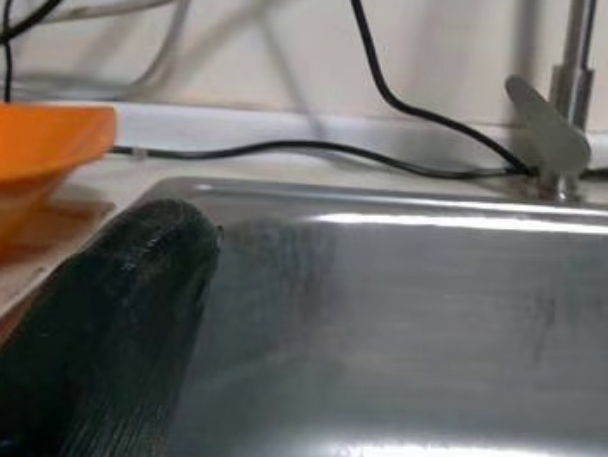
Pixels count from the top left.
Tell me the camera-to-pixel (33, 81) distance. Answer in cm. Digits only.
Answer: 51.3
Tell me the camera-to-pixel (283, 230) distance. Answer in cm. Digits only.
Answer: 40.4
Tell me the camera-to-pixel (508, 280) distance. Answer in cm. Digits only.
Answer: 41.8
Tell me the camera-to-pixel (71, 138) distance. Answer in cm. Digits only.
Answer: 34.8
